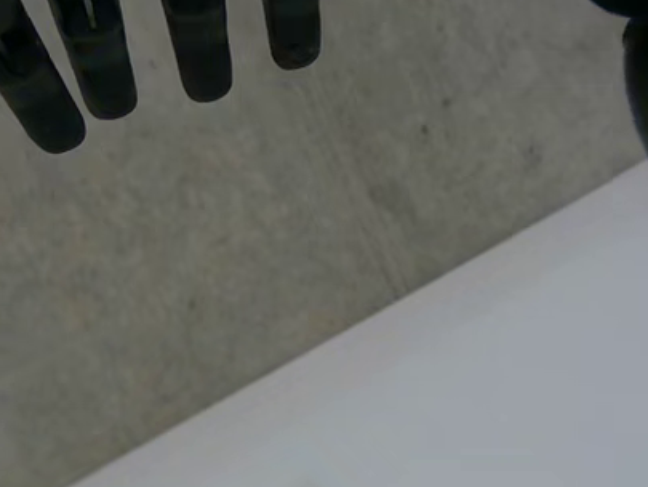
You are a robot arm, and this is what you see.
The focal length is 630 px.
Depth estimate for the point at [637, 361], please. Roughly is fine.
About 33 centimeters from the camera.
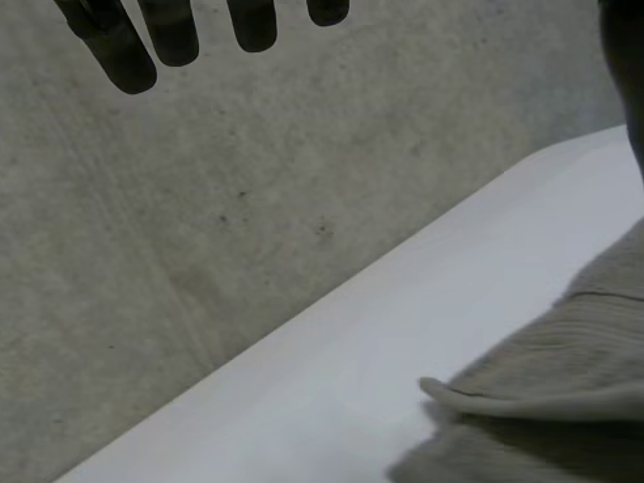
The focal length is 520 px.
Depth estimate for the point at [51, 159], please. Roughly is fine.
About 56 centimeters from the camera.
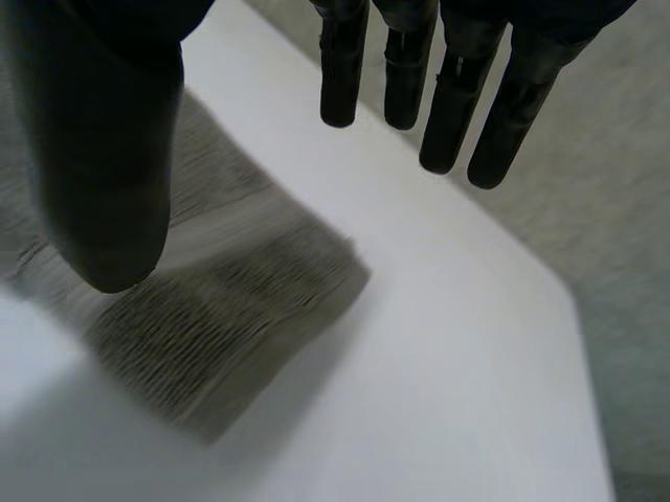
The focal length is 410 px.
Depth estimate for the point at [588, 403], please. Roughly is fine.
About 42 centimeters from the camera.
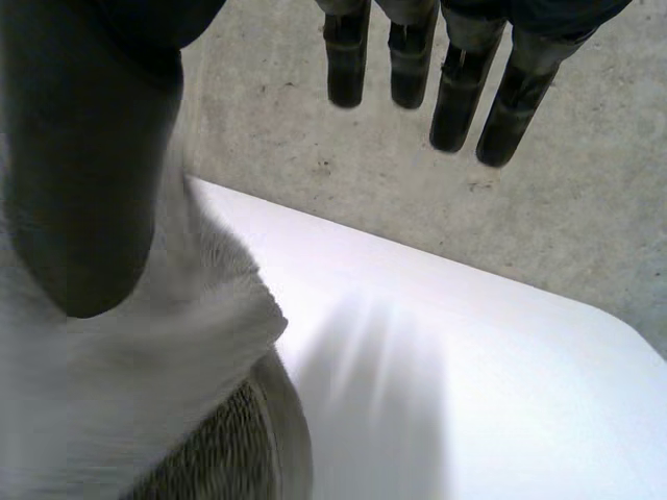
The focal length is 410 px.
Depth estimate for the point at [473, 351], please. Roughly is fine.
About 33 centimeters from the camera.
